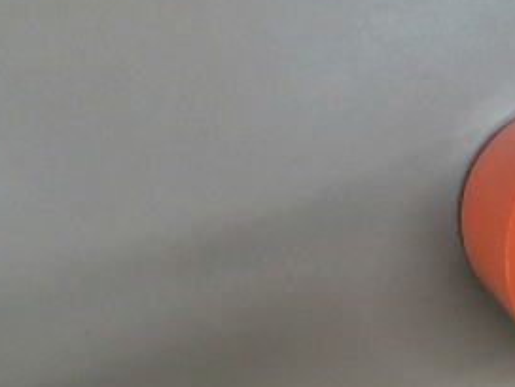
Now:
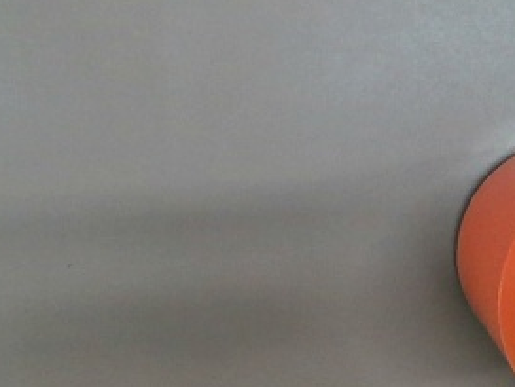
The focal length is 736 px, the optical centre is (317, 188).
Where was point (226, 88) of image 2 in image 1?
[202, 126]
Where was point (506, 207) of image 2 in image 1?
[498, 187]
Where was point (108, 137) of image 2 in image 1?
[98, 199]
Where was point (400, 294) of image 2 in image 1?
[416, 293]
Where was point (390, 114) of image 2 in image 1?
[368, 118]
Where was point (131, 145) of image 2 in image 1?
[121, 202]
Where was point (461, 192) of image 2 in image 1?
[454, 179]
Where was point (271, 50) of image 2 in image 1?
[238, 80]
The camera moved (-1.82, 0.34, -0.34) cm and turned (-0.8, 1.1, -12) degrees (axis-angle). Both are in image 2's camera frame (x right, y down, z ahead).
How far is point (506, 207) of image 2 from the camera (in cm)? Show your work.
Same point in image 1: (498, 187)
Lens distortion: small
Corrected for the turn = (498, 187) rotated by (0.8, -1.1, 12) degrees = (480, 213)
Parallax in x = 480 - 506 = -26 px
Pixels from centre = 480 - 317 = 163 px
Depth = (focal length * move right - pixels from centre * move ahead) / parallax = (736 * (-1.82) - 163 * (-0.34)) / (-26) = (-1339.52 - (-55.42)) / (-26) = -1284.1 / (-26) = 49.4 cm
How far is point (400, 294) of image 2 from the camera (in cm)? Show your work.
Same point in image 1: (416, 293)
Lens distortion: small
Corrected for the turn = (416, 293) rotated by (0.8, -1.1, 12) degrees = (379, 299)
Parallax in x = 379 - 400 = -21 px
Pixels from centre = 379 - 317 = 62 px
Depth = (focal length * move right - pixels from centre * move ahead) / parallax = (736 * (-1.82) - 62 * (-0.34)) / (-21) = (-1339.52 - (-21.08)) / (-21) = -1318.44 / (-21) = 62.8 cm
